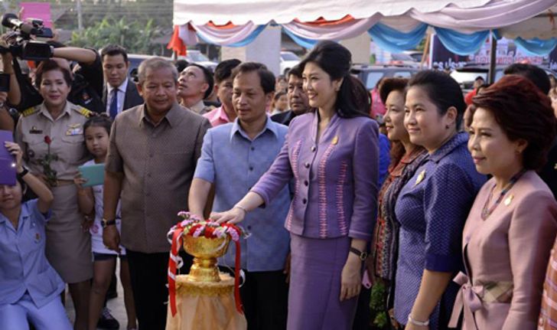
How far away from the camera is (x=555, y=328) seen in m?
2.12

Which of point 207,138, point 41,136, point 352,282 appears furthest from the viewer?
point 41,136

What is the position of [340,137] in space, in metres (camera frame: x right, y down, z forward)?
(0.28, -0.12, 3.32)

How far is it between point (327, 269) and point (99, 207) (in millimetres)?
2072

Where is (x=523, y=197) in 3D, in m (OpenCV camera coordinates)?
(0.75, 0.10, 2.26)

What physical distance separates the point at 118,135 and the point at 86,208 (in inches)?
27.3

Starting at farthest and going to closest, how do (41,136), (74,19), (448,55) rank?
1. (74,19)
2. (448,55)
3. (41,136)

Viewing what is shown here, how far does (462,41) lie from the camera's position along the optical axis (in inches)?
342

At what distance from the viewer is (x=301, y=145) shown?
3.46 meters

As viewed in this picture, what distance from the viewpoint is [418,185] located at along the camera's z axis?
2.78m

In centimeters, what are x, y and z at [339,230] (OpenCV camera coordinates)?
(27, 29, 331)

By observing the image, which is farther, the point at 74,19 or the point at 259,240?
the point at 74,19

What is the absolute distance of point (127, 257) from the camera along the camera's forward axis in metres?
4.39

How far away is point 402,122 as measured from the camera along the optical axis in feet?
11.1

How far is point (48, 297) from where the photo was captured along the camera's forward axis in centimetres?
441

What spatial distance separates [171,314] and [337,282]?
0.75 meters

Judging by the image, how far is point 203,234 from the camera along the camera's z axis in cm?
315

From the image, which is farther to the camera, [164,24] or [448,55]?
[164,24]

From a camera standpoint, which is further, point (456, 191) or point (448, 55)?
point (448, 55)

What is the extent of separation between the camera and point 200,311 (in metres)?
3.23

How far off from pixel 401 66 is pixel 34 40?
44.7ft

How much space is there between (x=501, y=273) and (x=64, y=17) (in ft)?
162

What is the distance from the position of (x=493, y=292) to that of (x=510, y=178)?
369mm
